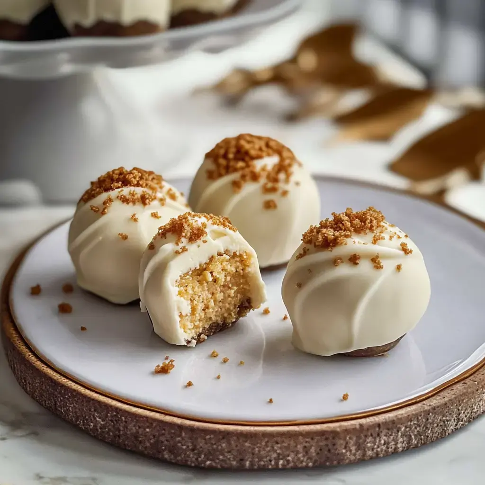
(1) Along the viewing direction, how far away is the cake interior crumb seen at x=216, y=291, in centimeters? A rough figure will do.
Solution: 31 cm
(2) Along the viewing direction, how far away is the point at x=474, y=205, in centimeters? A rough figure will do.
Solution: 43 cm
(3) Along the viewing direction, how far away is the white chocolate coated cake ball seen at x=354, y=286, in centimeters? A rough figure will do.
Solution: 30 cm
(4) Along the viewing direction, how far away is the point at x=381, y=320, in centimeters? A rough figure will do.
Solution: 30 cm
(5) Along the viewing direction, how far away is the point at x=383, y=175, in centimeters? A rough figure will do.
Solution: 46 cm
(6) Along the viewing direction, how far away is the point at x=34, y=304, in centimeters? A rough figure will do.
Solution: 33 cm
